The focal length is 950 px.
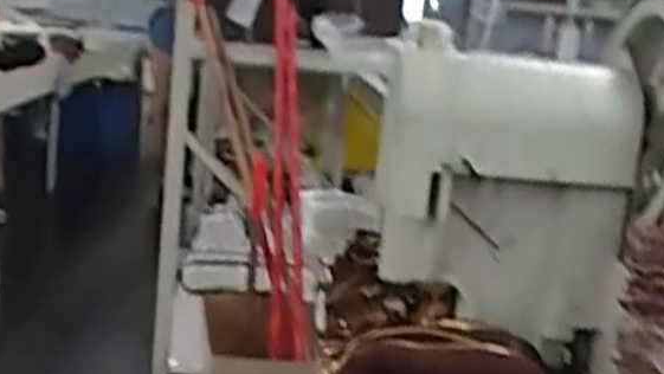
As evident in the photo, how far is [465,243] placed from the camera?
0.97 meters

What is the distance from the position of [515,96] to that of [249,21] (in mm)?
1634

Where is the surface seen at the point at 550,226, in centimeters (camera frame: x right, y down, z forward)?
(22.3, 4.1, 97.6)

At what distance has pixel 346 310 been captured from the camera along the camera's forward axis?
1212 millimetres

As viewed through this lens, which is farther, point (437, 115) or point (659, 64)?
point (659, 64)

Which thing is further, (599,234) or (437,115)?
(599,234)

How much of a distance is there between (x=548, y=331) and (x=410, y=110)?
30.6 centimetres

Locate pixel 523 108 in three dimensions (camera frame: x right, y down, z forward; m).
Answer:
(0.175, -0.071, 0.875)

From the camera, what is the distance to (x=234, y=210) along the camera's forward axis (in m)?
2.98

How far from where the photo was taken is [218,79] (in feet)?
8.90

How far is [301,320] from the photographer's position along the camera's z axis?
2.23 metres

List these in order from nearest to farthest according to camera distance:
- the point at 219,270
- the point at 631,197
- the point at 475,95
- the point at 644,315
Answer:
the point at 644,315 → the point at 475,95 → the point at 631,197 → the point at 219,270

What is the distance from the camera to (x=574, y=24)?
2.02 m

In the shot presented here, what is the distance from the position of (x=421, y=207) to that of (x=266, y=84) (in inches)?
69.24

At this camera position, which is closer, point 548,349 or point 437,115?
point 437,115

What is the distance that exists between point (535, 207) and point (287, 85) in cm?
114.0

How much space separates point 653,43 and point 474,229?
27.1 centimetres

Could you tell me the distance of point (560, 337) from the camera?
1017mm

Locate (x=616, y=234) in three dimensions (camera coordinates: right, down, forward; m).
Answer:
(0.288, 0.049, 0.972)

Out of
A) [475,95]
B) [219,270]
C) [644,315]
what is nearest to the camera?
[644,315]

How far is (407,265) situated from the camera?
0.97 m

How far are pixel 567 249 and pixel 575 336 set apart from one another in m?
0.09

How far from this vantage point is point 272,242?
82.94 inches
